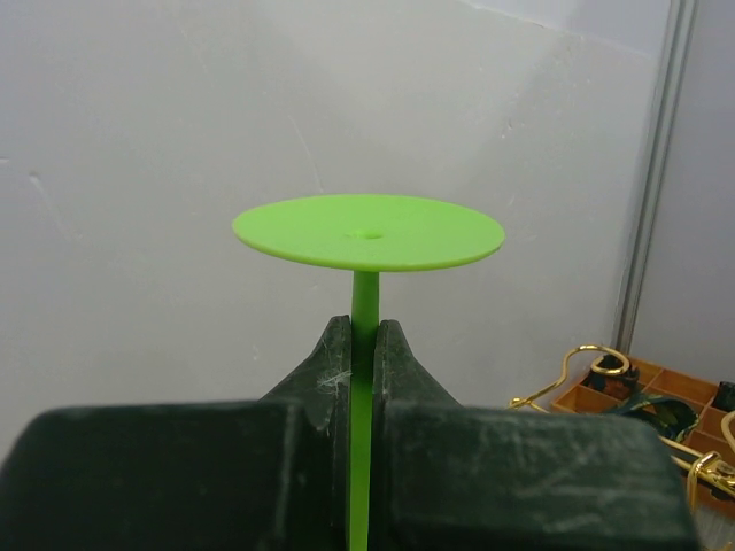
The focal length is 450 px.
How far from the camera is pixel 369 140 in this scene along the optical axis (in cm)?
38.6

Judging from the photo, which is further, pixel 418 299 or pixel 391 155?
pixel 418 299

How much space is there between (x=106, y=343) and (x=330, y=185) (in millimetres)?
199

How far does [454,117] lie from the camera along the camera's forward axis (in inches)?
17.70

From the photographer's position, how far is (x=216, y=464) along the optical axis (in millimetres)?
31

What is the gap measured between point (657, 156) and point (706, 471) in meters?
0.71

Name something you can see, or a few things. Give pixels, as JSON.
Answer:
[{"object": "green wine glass", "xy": [368, 232]}]

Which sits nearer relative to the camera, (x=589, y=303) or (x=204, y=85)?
(x=204, y=85)

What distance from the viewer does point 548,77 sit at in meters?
0.54

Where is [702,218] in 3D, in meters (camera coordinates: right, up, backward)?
(0.574, 0.101, -0.762)

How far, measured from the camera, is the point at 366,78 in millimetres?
370

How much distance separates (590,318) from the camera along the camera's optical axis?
797 millimetres

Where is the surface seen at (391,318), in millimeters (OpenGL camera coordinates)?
(23, -41, -452)

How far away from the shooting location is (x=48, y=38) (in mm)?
232

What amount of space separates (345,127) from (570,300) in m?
0.52

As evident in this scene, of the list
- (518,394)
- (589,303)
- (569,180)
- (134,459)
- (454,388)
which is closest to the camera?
(134,459)

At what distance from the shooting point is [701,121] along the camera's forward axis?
0.74 meters

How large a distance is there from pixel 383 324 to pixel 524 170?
1.575 feet
